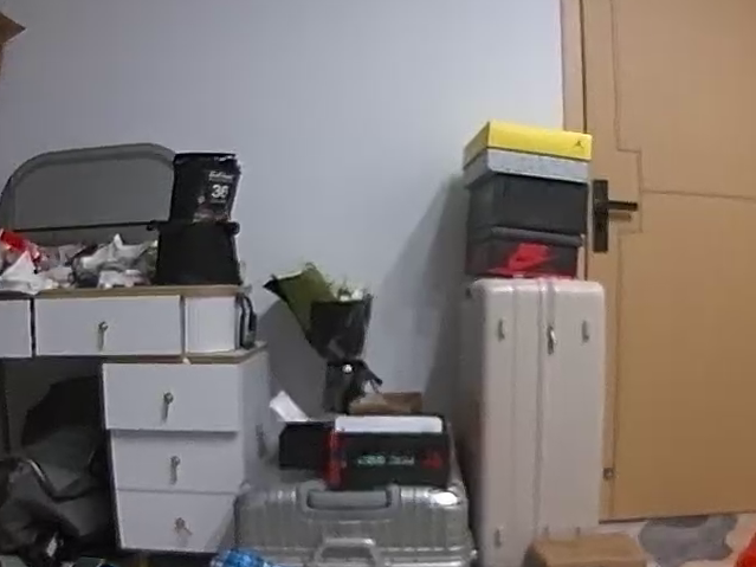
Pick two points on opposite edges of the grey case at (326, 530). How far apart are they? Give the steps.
Physical size ≈ 45.3 cm
Opposite edges: (235, 529), (471, 533)
Size in pixels = sqrt((471 - 235)^2 + (533 - 529)^2) = 236 px
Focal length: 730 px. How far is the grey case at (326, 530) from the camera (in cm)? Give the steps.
Depth = focal length * physical size / size in pixels = 730 * 45.3 / 236 = 140.1 cm
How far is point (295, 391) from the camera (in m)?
1.896
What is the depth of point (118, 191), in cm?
184.5
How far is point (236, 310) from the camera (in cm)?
163.1
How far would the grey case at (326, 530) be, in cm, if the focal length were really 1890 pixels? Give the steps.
Depth = focal length * physical size / size in pixels = 1890 * 45.3 / 236 = 362.8 cm
